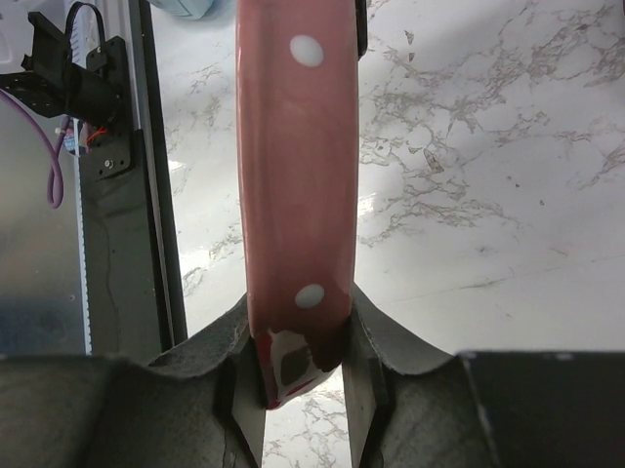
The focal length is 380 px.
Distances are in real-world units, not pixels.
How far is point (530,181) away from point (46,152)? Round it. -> About 65 cm
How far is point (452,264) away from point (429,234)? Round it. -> About 3 cm
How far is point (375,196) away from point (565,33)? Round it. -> About 20 cm
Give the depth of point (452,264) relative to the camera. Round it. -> About 32 cm
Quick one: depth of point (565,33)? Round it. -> About 31 cm
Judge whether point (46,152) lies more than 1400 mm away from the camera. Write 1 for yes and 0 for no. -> 0
